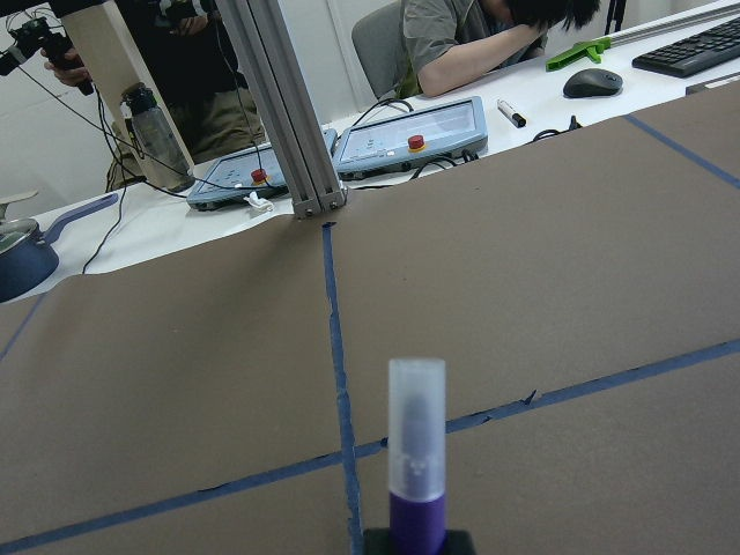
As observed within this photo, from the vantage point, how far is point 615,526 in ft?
0.94

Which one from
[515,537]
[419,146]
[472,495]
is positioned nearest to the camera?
[515,537]

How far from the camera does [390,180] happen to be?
96.0cm

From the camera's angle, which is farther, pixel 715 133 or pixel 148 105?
pixel 148 105

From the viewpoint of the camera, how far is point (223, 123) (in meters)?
1.52

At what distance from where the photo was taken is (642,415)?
335 millimetres

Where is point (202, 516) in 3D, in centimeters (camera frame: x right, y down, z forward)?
(-11.5, 16.4, 36.3)

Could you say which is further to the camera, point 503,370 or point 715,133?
point 715,133

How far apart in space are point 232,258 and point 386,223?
196 mm

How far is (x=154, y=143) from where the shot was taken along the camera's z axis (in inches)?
46.39

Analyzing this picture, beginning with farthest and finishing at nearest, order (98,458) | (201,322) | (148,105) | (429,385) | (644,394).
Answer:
(148,105) → (201,322) → (98,458) → (644,394) → (429,385)

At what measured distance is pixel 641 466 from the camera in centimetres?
30.9

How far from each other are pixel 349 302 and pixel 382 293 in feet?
0.11

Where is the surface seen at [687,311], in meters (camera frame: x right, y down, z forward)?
(0.233, 0.026, 0.394)

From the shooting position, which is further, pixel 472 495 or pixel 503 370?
pixel 503 370

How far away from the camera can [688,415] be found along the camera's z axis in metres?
0.33

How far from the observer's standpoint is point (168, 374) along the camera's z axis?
1.657ft

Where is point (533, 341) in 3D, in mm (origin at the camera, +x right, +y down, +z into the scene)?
(125, 51, 412)

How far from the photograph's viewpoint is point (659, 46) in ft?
3.72

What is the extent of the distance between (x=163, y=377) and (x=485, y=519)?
32.8 cm

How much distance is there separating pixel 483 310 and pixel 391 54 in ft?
4.67

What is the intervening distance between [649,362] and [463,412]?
0.432 feet

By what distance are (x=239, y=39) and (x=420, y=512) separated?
0.55 meters
